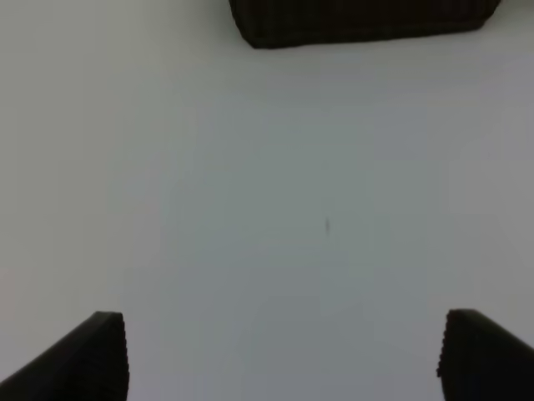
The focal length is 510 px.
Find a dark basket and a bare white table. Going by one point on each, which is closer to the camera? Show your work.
Dark basket: pixel (363, 20), depth: about 45.7 cm
Bare white table: pixel (251, 210), depth: about 37.8 cm
Compare the depths: 37.8 < 45.7
Answer: bare white table
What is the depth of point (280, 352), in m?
0.323
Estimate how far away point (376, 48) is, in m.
0.463
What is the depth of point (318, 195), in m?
0.384
